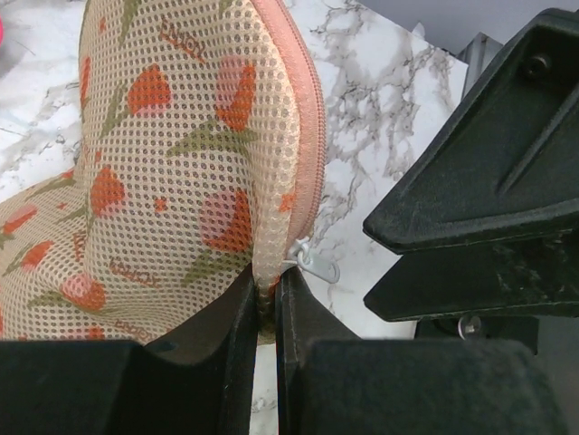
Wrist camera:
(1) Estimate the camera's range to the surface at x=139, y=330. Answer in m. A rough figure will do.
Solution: 0.17 m.
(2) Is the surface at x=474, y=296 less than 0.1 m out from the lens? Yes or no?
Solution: No.
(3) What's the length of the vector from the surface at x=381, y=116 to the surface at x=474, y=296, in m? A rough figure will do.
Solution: 0.32 m.
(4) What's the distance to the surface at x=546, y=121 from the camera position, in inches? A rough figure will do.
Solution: 5 in.
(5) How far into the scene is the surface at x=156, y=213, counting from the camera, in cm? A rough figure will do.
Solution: 14 cm.
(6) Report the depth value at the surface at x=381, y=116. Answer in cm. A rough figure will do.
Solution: 43 cm.
